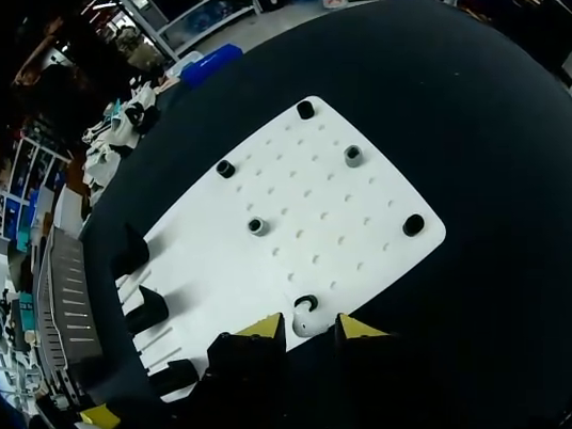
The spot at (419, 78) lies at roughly 0.161 metres from the camera.
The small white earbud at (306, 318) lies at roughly 0.125 metres from the camera.
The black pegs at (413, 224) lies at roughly 0.114 metres from the camera.
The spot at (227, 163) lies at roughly 0.171 metres from the camera.
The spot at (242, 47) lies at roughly 1.688 metres from the camera.
